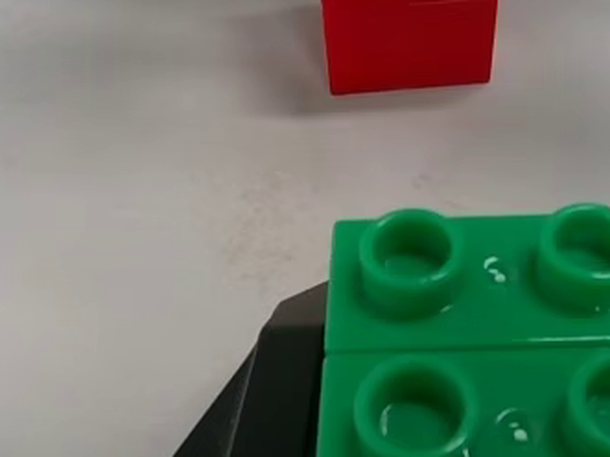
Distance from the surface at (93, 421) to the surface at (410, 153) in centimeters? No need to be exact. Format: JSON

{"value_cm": 7}

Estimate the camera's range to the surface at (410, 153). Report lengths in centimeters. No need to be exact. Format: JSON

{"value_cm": 14}

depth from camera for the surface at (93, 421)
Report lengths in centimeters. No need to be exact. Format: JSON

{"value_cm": 11}

